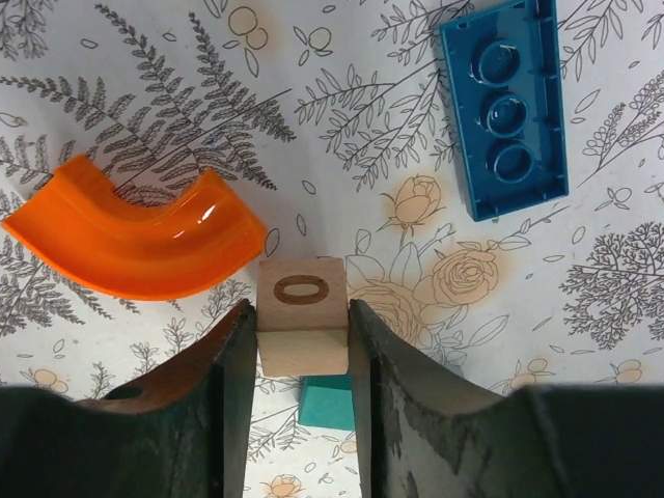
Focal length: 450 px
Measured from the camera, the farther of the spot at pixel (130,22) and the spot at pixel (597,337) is the spot at pixel (597,337).
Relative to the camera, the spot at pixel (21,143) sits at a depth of 0.149 metres.
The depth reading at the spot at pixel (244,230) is 0.158 metres.
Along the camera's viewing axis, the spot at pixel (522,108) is 0.142 metres out.
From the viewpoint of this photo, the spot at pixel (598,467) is 0.031 metres away.
